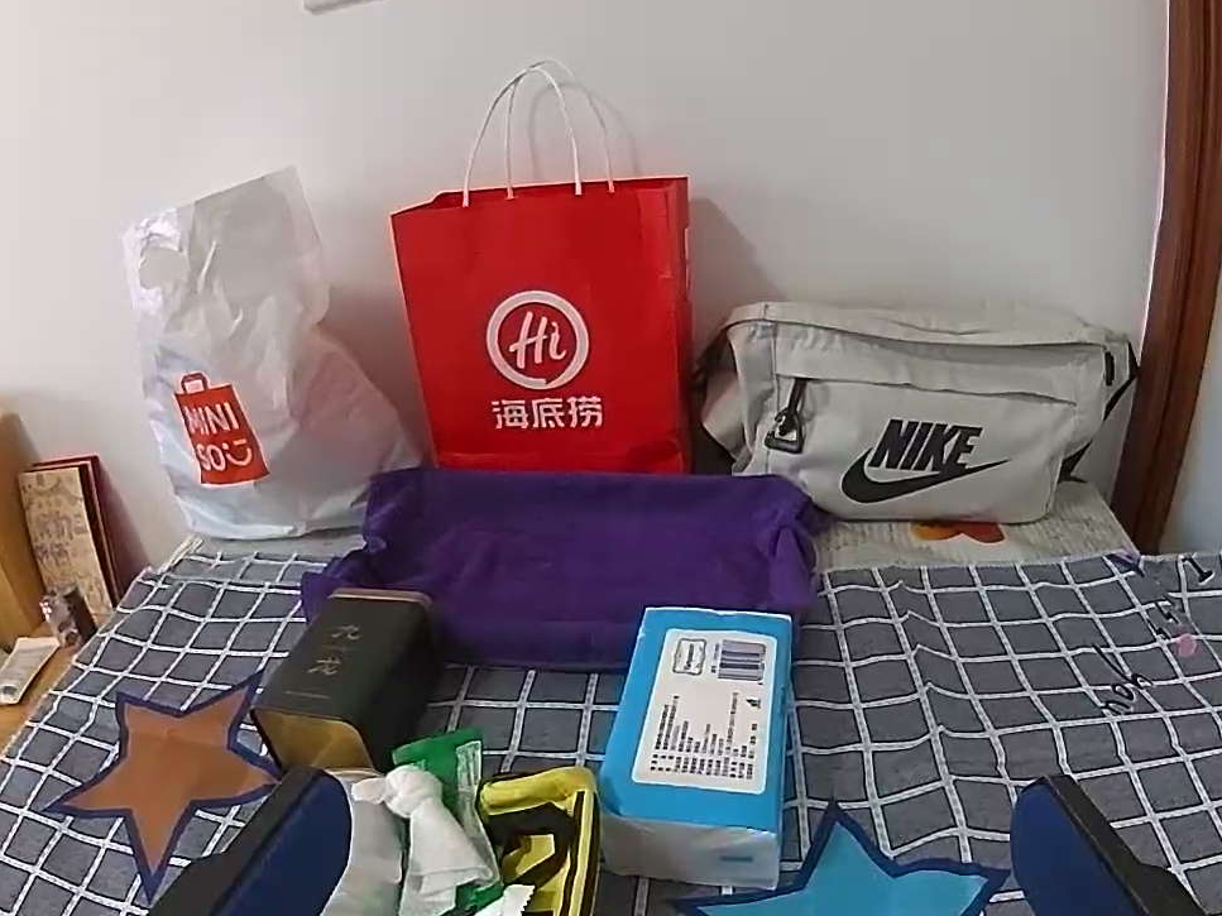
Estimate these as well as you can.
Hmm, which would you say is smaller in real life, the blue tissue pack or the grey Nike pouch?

The blue tissue pack.

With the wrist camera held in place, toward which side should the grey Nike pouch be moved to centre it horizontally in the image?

Left.

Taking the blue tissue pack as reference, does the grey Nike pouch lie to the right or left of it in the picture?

Right.

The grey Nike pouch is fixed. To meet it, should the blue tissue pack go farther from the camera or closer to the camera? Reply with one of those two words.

Farther.

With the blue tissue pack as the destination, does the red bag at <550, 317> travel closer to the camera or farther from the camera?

Closer.

